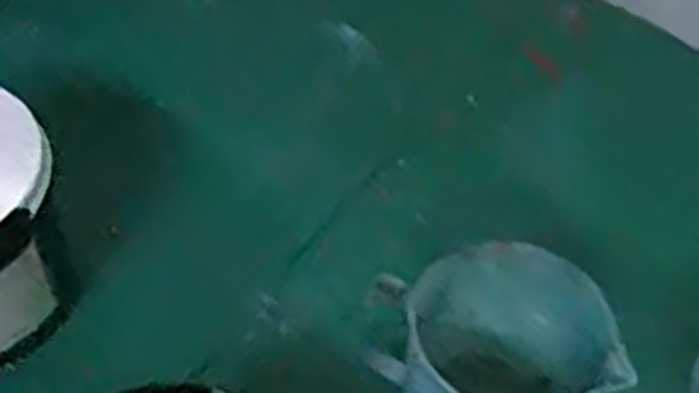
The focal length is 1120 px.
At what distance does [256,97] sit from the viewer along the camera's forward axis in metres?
0.825

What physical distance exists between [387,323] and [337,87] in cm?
27.7

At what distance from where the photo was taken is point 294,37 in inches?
32.93

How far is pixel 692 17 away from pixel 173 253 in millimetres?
401

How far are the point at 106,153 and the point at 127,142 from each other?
0.059ft

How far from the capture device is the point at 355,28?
828 mm

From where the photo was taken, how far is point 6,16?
803 millimetres

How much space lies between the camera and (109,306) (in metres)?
0.759

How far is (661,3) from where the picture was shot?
0.831 meters

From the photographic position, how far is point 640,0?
84.6cm

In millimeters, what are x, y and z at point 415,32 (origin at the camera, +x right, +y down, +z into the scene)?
(46, -117, 814)

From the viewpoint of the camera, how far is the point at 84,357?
75.4 cm

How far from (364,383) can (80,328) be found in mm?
252

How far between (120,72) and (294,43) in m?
0.131

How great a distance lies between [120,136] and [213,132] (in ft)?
0.225

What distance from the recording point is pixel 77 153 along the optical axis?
0.802 m

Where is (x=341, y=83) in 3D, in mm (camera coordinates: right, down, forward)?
(-6, -82, 816)

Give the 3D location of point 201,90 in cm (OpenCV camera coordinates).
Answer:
(-11.0, -7.8, 82.5)
